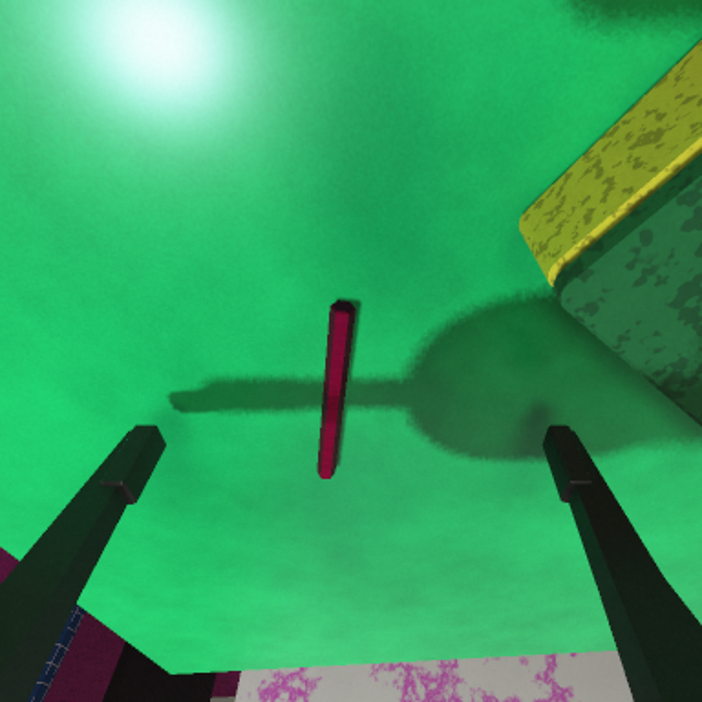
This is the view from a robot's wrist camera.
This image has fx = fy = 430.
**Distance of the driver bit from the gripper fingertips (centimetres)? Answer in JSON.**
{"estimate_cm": 1.5}

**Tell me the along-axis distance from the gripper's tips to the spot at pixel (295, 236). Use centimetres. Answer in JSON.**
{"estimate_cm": 1.1}

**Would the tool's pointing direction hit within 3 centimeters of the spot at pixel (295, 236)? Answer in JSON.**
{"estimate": false}

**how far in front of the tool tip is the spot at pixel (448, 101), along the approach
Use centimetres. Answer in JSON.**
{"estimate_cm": 1.1}

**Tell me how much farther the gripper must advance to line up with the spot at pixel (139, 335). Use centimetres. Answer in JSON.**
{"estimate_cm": 1.1}

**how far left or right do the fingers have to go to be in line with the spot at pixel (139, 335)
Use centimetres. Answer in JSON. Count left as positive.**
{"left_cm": 5.4}

